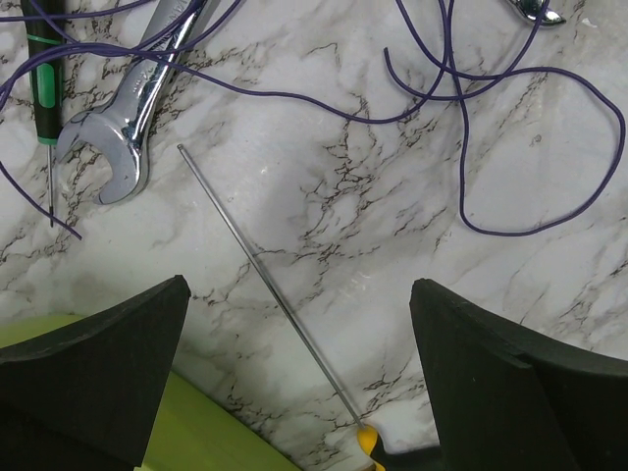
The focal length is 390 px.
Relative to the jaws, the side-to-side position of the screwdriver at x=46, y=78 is 12.5 cm to the left.
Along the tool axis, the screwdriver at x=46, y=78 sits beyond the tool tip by 9.8 cm.
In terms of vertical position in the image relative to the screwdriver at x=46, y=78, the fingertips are further down.
